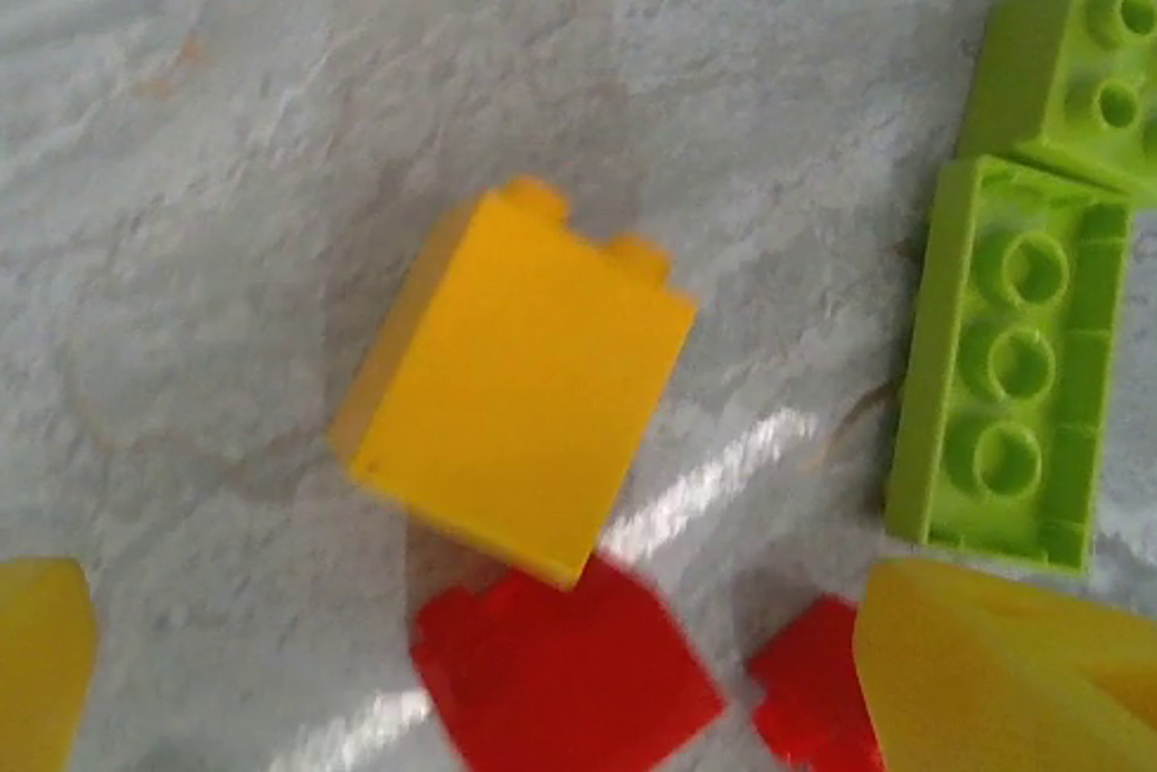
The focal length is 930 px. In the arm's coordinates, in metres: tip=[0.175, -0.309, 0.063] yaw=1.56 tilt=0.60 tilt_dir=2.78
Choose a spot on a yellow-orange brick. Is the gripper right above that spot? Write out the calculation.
Yellow-orange brick: pixel (519, 382)
Going straight down, the gripper lands at: (401, 529)
Gap right in the picture ≈ 0.009 m
Gap up in the picture ≈ 0.022 m
Picture right, in the arm's axes = (cos(yaw), sin(yaw)) = (cos(1.56), sin(1.56)) = (0.011, 1.000)
Picture up, in the arm's axes = (-sin(yaw), cos(yaw)) = (-1.000, 0.011)
Move = gap right × picture right + gap up × picture up = 0.009 × (0.011, 1.000) + 0.022 × (-1.000, 0.011) = (-0.022, 0.009) m
Goal = tip + move = (0.175, -0.309) + (-0.022, 0.009) = (0.153, -0.300) m
Length of the move = √((-0.022)² + 0.009²) = 0.024 m
Lined up (within 0.02 m)? 0.024 ≥ 0.02, so no
